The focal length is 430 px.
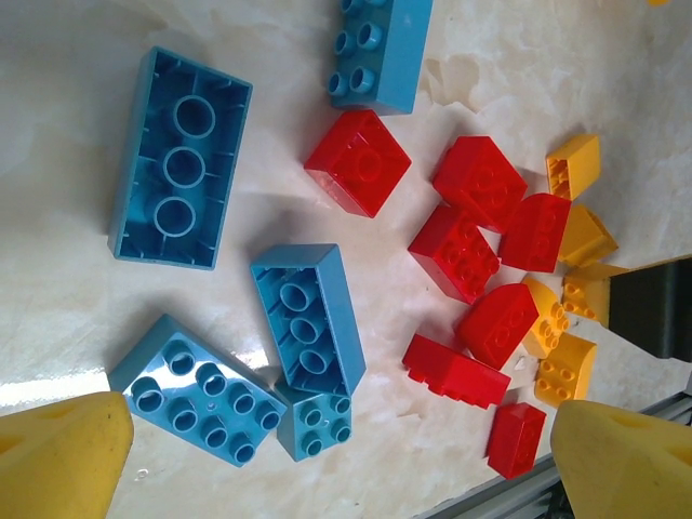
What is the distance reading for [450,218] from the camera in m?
0.222

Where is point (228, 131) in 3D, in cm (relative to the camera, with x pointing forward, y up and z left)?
(14.4, 4.5, 3.7)

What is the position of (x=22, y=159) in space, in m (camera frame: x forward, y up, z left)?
(0.128, 0.032, 0.097)

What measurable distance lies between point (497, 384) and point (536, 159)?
0.146m

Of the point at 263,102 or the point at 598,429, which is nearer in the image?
the point at 598,429

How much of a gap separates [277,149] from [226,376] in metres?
0.093

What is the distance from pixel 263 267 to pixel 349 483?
0.154 metres

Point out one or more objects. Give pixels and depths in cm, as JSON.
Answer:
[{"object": "small blue brick", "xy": [315, 423], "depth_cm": 19.0}]

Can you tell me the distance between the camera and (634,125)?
13.43 inches

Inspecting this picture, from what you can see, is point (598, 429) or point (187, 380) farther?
point (187, 380)

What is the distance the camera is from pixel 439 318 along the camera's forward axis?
257 millimetres

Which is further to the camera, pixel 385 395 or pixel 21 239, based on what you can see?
pixel 385 395

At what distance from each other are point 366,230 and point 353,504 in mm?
165

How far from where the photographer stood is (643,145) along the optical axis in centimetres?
35.9

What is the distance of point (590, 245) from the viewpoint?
0.979 feet

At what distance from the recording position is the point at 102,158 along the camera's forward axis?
5.52 inches

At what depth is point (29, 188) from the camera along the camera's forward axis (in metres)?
0.131

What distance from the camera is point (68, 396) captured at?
5.94 inches
